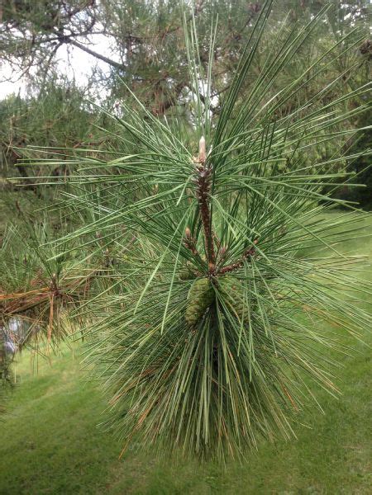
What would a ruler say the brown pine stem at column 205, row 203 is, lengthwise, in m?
0.129 m.
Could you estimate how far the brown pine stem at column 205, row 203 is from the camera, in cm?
57.6 cm.
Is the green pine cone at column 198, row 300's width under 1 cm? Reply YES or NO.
NO.
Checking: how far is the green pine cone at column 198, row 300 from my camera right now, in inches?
24.2 in.
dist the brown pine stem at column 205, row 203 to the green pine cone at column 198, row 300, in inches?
4.2 in.
